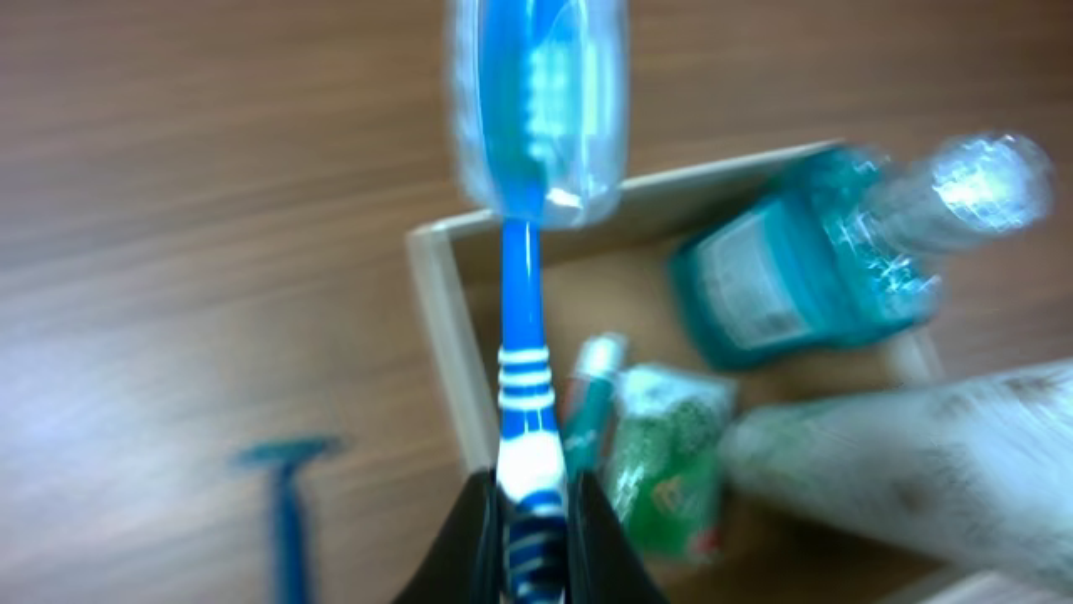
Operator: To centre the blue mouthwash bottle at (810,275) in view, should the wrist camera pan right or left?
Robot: Right.
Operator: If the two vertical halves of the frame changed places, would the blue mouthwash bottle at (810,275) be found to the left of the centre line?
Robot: Yes.
